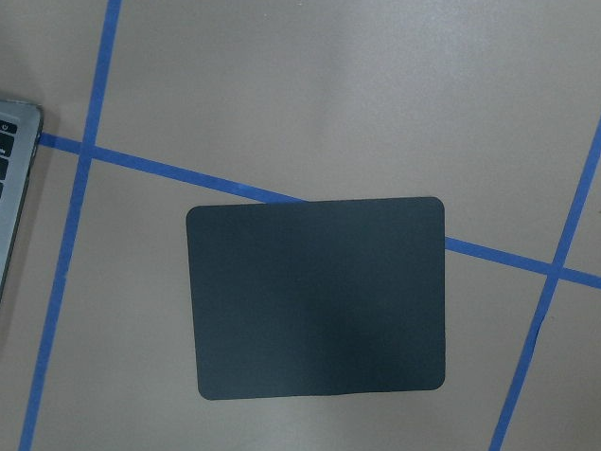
Camera distance of the spot at pixel (500, 146)? In centimetres, please.
35.0 centimeters

What's the depth to the spot at pixel (415, 81)? In centimetres, please.
34.3 centimeters

How far into the scene is the spot at pixel (221, 17), counting from the camera? In centimetres, please.
33.4 centimeters

Taking depth into account, what's the distance between the spot at pixel (500, 146) and the spot at pixel (60, 37)? In centimetres, please.
35.5 centimeters

Let me know the depth of the spot at pixel (51, 350). In centimetres, please.
36.6 centimeters

Compute the depth of the spot at pixel (127, 225) in camera coordinates. In centimetres, please.
35.4 centimeters

So how far away from us is the spot at pixel (60, 37) in this picture? In centimetres, please.
33.4 centimeters

What's the depth to the spot at pixel (511, 385)? In centimetres, please.
37.6 centimeters

